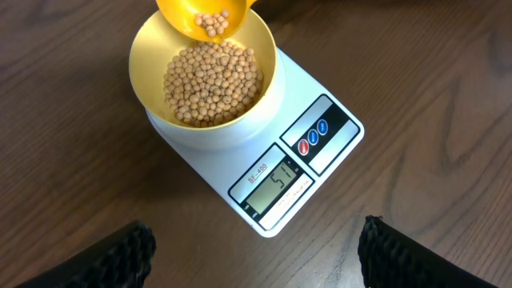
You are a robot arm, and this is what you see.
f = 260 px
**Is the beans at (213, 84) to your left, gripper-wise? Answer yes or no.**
Yes

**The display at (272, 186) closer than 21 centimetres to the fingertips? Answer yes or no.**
Yes

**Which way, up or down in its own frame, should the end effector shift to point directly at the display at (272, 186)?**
down

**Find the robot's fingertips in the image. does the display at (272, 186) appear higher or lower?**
Higher

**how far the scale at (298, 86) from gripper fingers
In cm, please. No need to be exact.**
20

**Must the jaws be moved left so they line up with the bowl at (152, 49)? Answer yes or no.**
Yes

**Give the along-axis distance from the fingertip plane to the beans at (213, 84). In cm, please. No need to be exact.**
18

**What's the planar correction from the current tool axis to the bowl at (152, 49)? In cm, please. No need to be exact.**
left 9 and up 5

